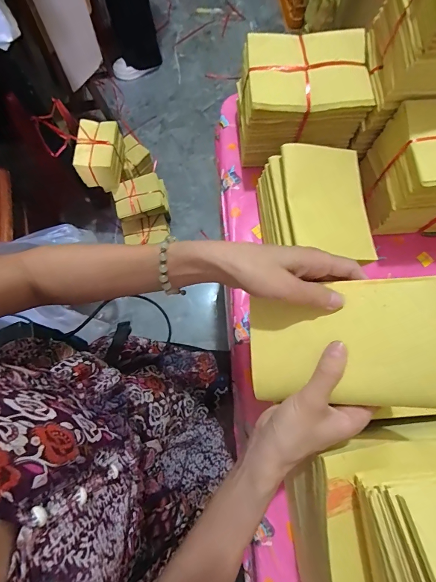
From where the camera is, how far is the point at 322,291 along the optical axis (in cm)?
27.2

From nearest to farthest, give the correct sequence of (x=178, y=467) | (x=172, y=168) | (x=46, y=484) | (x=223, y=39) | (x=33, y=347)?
(x=46, y=484)
(x=33, y=347)
(x=178, y=467)
(x=172, y=168)
(x=223, y=39)

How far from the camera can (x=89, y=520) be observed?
25.6 centimetres

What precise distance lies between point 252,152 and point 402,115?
0.203m

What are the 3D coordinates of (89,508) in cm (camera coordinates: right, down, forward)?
(-10.5, 17.8, 26.2)

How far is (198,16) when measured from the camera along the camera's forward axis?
1.537m

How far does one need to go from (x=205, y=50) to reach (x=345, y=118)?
4.575 feet

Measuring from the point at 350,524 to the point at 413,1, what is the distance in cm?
52.1

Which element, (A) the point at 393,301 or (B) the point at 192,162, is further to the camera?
(B) the point at 192,162

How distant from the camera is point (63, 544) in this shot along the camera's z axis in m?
0.225

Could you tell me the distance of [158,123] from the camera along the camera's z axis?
141.0 cm

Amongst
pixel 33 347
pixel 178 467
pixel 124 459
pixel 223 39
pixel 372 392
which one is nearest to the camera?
pixel 372 392

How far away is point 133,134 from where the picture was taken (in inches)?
54.37

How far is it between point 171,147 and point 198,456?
1.266m

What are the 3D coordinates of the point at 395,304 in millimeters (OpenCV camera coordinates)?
(152, 11, 274)

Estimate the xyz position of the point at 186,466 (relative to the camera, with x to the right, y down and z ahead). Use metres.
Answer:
(-0.053, 0.297, 0.544)

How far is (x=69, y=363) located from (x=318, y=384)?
0.287 metres

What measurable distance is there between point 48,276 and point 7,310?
0.058m

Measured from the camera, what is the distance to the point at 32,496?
214 mm

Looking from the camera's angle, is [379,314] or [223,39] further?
[223,39]

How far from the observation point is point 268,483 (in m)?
0.271

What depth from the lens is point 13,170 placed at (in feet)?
3.636

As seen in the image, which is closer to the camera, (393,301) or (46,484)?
(46,484)
